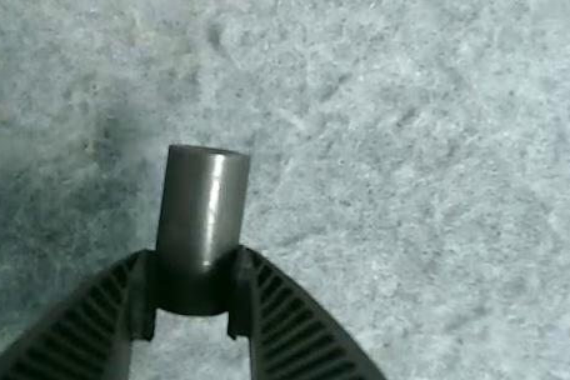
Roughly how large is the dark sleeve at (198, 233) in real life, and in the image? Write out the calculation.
True size ≈ 3.7 cm
Endpoints: (187, 315), (210, 148)
Size in the image = √((210 − 187)² + (315 − 148)²) = 169 px
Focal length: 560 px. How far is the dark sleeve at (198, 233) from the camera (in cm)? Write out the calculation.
Distance from the camera = focal length × true size / size in the image = 560 × 3.7 / 169 = 12.3 cm
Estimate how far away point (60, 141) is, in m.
0.18
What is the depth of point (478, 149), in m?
0.20
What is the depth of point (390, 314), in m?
0.17
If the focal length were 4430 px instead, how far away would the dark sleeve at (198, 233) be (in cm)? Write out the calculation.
Distance from the camera = focal length × true size / size in the image = 4430 × 3.7 / 169 = 97.0 cm
